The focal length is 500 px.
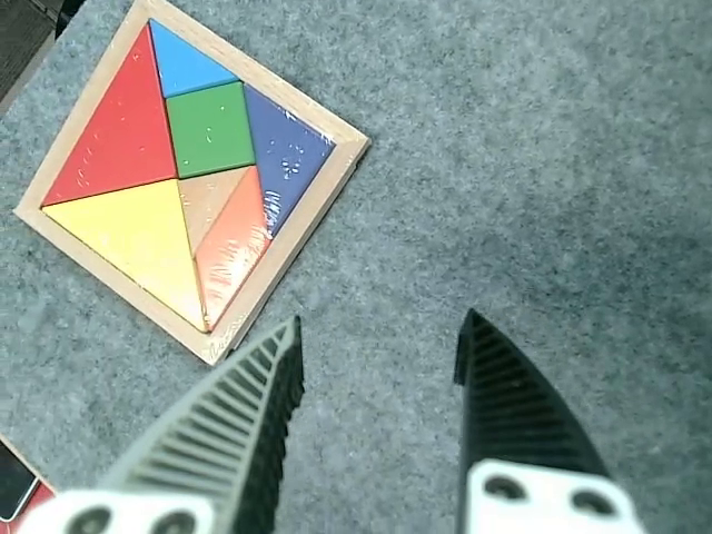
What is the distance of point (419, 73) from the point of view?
0.675 ft

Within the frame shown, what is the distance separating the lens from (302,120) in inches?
8.11

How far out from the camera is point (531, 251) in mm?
203

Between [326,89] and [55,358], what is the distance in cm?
17.5

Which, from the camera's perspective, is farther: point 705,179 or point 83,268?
point 83,268

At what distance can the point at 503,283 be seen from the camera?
8.09 inches

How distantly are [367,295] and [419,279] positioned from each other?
0.023 metres

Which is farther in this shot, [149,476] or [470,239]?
[470,239]

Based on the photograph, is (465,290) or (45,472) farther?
(45,472)

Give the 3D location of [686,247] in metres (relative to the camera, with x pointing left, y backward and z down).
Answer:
(-0.128, -0.195, -0.009)

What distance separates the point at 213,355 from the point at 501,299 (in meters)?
0.125

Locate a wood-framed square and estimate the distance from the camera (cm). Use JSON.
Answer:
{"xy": [347, 142], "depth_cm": 20.3}

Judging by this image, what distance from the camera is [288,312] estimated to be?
0.220m

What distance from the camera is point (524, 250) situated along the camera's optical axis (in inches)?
8.02

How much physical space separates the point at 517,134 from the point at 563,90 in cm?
2.3

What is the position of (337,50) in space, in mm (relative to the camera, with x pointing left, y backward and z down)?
(7, -210, -91)

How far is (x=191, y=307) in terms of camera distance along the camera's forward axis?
0.219 meters

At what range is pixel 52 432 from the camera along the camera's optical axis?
23.8cm
